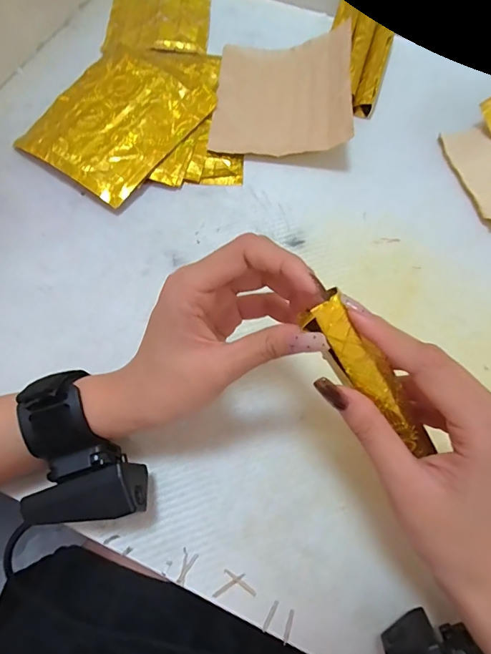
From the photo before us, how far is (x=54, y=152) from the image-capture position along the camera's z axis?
37.3 centimetres

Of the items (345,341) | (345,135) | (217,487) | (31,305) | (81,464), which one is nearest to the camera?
(345,341)

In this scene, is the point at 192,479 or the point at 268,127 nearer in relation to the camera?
the point at 192,479

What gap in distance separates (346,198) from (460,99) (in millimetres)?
170

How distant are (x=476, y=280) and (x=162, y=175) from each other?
285mm

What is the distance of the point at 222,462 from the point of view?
29.8 cm

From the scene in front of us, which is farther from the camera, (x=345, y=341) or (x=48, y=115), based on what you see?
(x=48, y=115)

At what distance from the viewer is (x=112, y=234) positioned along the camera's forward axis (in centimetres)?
36.8

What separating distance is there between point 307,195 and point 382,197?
6.8 cm

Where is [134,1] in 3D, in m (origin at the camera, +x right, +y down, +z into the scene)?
(-0.124, -0.366, 0.476)

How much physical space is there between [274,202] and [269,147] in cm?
6.2

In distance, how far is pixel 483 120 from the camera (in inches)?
16.02

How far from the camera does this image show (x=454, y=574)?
0.20 metres

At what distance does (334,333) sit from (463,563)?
12.1 cm

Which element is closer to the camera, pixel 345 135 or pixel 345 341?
pixel 345 341

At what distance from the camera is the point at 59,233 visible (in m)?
0.37

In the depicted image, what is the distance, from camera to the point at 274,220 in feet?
1.23

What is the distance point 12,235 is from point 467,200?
15.81 inches

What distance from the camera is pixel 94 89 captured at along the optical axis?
401 millimetres

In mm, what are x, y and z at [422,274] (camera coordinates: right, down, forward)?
(148, -44, 355)

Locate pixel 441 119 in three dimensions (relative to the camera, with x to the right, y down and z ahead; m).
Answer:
(0.193, -0.203, 0.416)

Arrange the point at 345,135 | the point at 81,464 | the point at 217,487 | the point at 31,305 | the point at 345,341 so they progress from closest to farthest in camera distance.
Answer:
the point at 345,341 → the point at 81,464 → the point at 217,487 → the point at 31,305 → the point at 345,135

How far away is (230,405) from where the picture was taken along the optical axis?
0.31 meters
